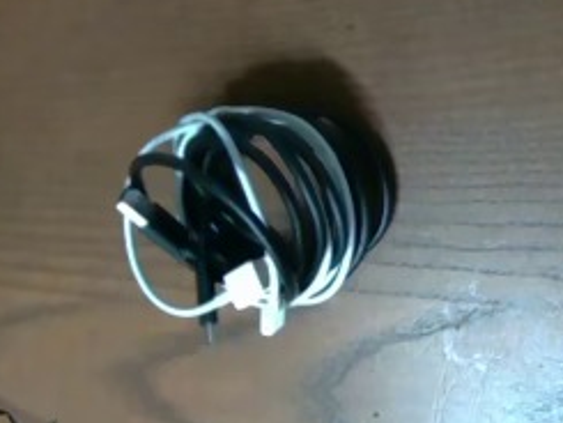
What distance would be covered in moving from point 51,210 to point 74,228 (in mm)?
15

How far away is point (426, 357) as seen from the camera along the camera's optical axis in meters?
0.291

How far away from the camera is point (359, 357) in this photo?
30.5 centimetres

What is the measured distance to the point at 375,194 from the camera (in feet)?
0.920

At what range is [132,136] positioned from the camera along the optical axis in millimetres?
339

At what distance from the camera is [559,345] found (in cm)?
26.4

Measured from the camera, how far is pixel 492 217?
26.8cm

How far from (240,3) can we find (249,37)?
14mm

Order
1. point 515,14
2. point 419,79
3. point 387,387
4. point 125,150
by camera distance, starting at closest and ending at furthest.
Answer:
point 515,14 < point 419,79 < point 387,387 < point 125,150

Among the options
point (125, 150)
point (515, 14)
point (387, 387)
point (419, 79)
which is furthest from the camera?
point (125, 150)

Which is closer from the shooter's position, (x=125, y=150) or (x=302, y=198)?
(x=302, y=198)

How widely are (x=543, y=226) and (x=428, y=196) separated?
45 mm

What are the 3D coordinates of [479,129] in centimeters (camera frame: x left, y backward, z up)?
(-7.3, -26.6, 3.0)

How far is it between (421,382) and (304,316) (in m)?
0.056

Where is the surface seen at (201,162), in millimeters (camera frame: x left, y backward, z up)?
(28, -279, 18)

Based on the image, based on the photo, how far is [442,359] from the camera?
0.944 ft

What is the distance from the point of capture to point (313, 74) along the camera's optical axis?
0.961ft

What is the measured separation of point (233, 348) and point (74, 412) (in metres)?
0.104

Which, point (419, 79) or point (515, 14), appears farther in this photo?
point (419, 79)

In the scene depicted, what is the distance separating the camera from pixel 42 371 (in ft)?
1.279

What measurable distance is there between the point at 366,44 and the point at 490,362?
0.130m

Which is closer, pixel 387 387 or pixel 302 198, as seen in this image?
pixel 302 198

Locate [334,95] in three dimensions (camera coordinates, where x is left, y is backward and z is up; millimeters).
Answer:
(-22, -291, 45)
